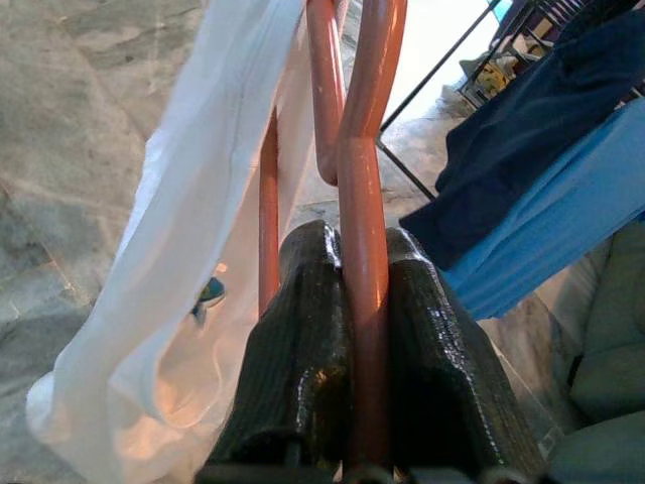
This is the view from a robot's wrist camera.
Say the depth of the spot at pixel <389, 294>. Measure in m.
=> 0.069 m
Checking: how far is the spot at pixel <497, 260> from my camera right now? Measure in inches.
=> 26.6 in
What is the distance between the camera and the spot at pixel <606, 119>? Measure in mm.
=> 491 mm
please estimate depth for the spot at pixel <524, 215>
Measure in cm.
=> 59.2 cm
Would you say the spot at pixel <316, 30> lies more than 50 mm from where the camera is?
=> yes
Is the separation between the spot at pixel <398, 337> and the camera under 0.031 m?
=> no
